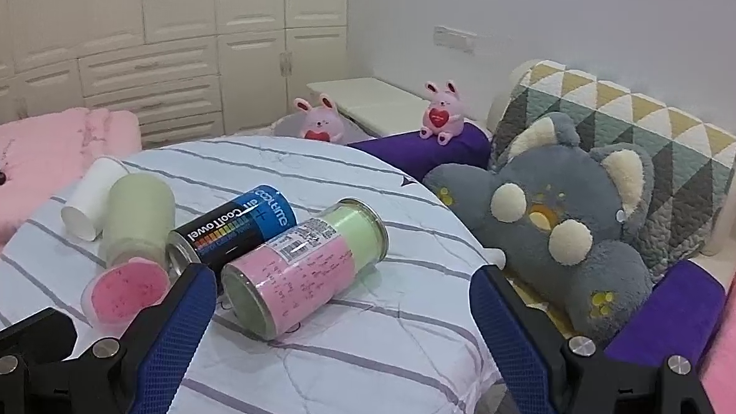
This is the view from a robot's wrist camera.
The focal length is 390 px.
If the rule is 'grab the grey plush toy unless it is closer to the camera than the cup', should the grey plush toy be grabbed?
Yes.
If the camera were focused on the cup, would switching to the grey plush toy mean focusing nearer?
No.
A speaker who always confuses left and right asks for 'the right one' of the cup and the grey plush toy in this picture. Which do they actually want, the grey plush toy or the cup?
The cup.
Nudging the cup so it sits nearer the image's vertical centre line means moving it which way, left or right?
Right.
Between saying the grey plush toy is on the photo's right and saying it is on the photo's left, which is accurate, the first or the second?
The first.
